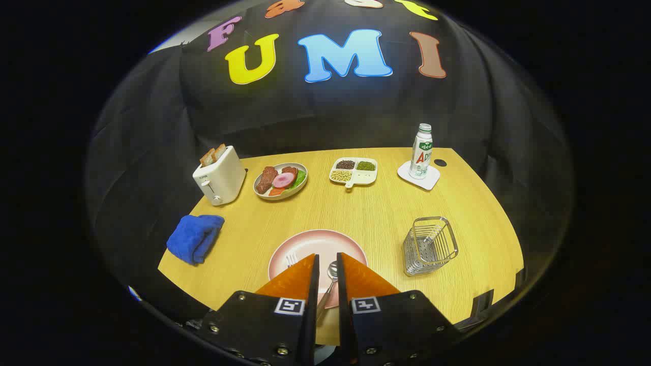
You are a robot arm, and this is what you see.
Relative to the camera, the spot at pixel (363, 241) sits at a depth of 33.7 cm.
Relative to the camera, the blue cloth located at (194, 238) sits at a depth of 30.0 cm.
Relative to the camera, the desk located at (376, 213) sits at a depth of 40.1 cm.
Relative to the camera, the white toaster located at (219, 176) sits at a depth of 44.0 cm.
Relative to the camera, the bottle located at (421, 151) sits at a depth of 43.9 cm.
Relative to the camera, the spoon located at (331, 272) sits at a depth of 27.5 cm.
